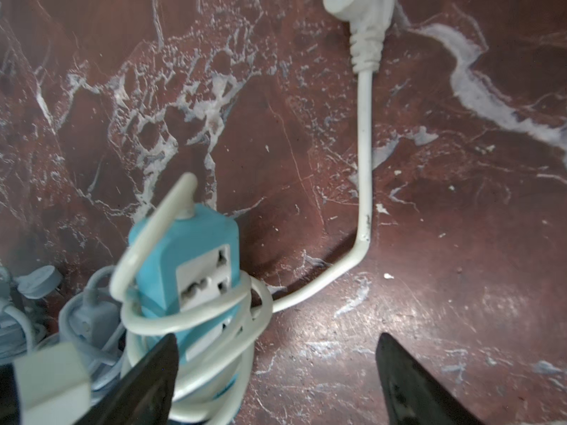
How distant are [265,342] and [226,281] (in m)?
0.086

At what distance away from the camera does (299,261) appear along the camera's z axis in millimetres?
173

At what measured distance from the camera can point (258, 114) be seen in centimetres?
16.4

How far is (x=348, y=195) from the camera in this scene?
0.153 metres

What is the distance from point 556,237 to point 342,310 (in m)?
0.116

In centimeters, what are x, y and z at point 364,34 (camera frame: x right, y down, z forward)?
(4.4, -9.0, 13.0)

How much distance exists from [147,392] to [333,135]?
0.471ft

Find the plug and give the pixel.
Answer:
(360, 11)

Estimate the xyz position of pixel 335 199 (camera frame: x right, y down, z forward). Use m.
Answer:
(0.034, -0.008, 0.156)

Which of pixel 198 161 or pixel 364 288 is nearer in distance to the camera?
pixel 364 288

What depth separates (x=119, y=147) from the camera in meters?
0.216

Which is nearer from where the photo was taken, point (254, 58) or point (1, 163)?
point (254, 58)

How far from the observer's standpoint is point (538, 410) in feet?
0.454

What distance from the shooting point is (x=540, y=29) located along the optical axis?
0.111 metres

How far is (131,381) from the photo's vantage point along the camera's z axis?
69 mm

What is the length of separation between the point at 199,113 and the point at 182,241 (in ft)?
0.355

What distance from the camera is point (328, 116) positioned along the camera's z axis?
0.149m

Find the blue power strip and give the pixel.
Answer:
(190, 258)
